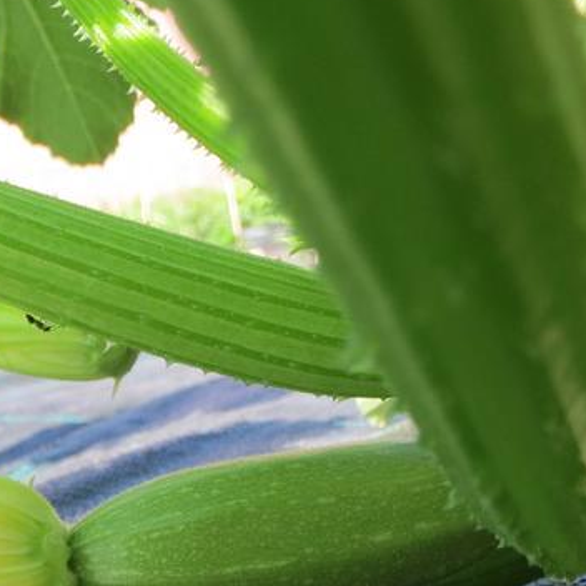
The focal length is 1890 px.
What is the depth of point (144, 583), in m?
0.381
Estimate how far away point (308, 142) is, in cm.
20.2
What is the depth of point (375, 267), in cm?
21.1
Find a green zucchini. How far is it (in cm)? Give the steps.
Pixel: (287, 545)
Edge pixels: (72, 558), (520, 555)
Span in the image = sqrt((520 - 72)^2 + (558 - 555)^2) = 448 px
Physical span: about 9.1 cm
Distance from the camera = focal length * physical span / span in the image = 1890 * 9.1 / 448 = 38.4 cm
